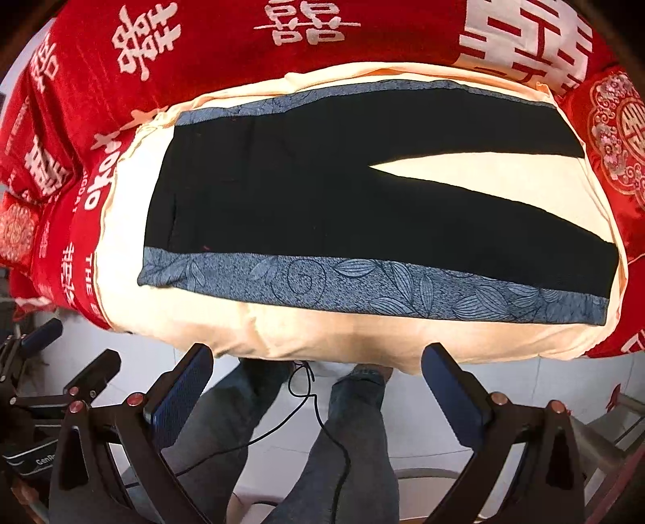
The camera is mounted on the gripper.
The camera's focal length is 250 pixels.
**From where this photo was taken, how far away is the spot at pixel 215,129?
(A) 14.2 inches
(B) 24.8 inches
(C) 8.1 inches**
(A)

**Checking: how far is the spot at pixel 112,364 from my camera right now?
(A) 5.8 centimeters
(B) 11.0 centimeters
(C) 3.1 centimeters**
(B)

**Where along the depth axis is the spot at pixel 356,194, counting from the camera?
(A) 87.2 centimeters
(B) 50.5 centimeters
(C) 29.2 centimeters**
(C)

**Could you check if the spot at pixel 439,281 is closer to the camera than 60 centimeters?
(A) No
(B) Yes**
(B)

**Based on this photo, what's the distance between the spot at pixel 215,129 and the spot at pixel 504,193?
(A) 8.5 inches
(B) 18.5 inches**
(B)

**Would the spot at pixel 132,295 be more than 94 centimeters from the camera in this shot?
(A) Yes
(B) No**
(B)

